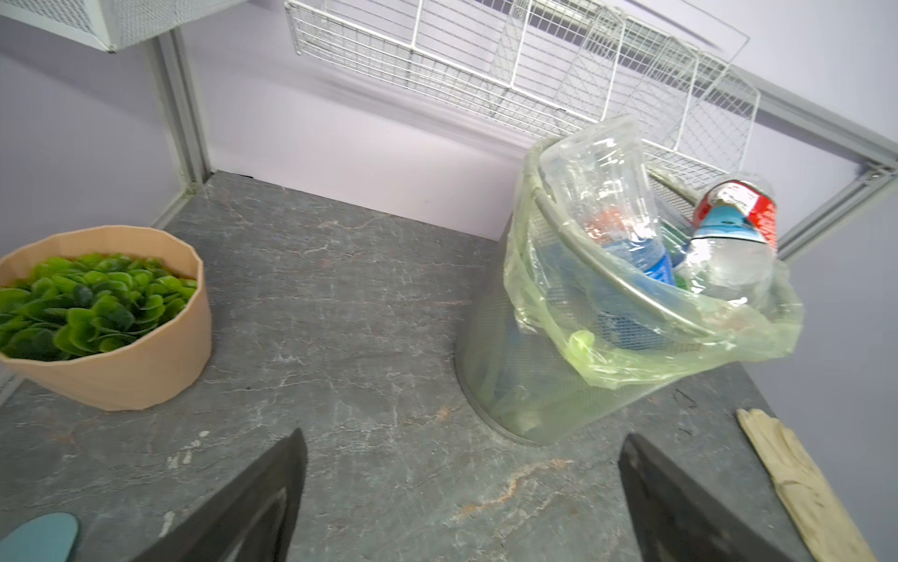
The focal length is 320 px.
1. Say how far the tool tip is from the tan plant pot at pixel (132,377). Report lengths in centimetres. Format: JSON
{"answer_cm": 31.7}
